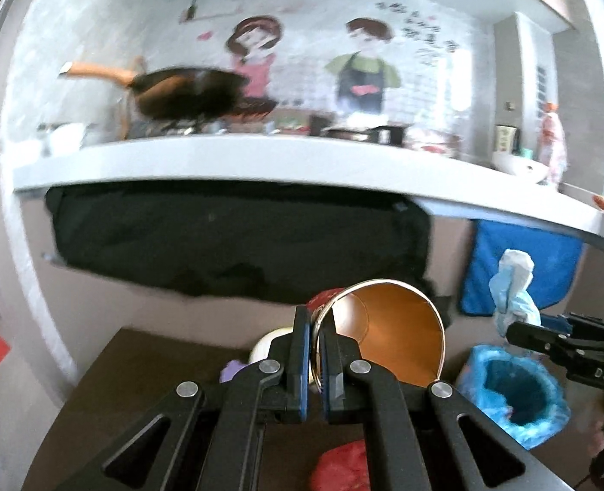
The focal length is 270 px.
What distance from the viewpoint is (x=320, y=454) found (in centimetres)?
25.1

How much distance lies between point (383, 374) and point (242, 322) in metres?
0.37

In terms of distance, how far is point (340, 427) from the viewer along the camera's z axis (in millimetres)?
290

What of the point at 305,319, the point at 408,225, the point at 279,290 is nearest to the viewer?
the point at 305,319

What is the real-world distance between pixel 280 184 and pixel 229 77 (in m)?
0.38

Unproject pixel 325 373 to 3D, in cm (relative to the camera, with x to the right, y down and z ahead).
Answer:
(0.7, 4.0, 7.6)

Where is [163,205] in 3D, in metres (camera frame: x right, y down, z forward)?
(-0.196, -0.055, 0.335)

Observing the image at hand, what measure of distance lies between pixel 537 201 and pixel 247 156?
1.436 feet

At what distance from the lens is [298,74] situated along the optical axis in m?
0.75

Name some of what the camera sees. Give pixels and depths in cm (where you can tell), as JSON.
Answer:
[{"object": "red paper cup", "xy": [391, 332], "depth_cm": 13.3}, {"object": "blue bag", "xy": [516, 392], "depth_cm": 34.3}, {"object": "brown table", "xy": [110, 384], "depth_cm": 29.1}, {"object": "grey counter", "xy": [269, 160], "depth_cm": 29.5}, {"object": "white round lid", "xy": [269, 341]}]

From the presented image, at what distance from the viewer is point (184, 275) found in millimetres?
357

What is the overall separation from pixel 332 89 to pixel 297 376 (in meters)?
0.89

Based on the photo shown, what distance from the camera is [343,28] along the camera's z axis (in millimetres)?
673

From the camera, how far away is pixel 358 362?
0.08 meters

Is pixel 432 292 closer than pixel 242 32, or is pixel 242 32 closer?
pixel 432 292

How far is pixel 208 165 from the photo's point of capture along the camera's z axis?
298 mm

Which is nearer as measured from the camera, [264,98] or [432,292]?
[432,292]

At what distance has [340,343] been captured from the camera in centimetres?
9.2
